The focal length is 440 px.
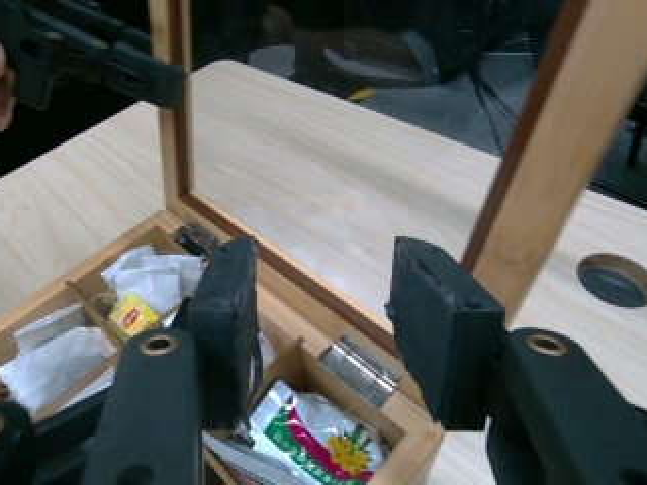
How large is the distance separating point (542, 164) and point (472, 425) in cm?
8.8

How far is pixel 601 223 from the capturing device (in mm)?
374

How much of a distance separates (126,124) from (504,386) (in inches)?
21.96

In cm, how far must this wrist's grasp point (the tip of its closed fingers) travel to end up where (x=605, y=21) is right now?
9.4

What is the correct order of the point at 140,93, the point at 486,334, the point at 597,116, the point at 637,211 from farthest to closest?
the point at 637,211 → the point at 140,93 → the point at 597,116 → the point at 486,334

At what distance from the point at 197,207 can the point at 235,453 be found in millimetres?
154

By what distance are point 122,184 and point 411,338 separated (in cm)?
43.2

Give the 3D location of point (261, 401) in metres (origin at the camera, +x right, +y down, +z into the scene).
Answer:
(-0.031, 0.080, 0.220)

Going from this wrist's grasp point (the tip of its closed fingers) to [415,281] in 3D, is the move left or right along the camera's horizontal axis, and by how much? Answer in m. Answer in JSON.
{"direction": "right", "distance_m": 0.019}

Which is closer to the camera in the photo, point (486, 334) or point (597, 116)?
point (486, 334)

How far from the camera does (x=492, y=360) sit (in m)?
0.075

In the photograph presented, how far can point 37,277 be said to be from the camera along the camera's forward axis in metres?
0.367

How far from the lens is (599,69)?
0.392 ft

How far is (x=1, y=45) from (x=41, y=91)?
25mm

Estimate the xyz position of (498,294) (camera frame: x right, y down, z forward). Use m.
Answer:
(0.060, 0.018, 0.158)

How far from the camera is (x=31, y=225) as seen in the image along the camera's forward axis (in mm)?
413

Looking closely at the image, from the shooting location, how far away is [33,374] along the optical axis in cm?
22.0

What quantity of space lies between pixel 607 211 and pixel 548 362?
1.238 ft

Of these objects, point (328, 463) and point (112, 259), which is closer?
point (328, 463)

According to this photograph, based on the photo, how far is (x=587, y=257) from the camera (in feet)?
1.154

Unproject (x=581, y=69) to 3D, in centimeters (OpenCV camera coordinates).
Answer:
(6.8, -4.6, 12.1)

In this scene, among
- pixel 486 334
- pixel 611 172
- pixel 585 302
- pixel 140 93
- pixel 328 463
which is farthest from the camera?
pixel 611 172

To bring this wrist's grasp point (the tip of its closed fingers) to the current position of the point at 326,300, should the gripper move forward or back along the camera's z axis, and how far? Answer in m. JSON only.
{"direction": "forward", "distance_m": 0.112}

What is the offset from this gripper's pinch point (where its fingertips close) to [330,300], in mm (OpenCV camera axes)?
(4, 23, 112)

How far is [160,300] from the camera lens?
0.875 ft

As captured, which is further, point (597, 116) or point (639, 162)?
point (639, 162)

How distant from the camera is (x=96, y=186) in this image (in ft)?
1.466
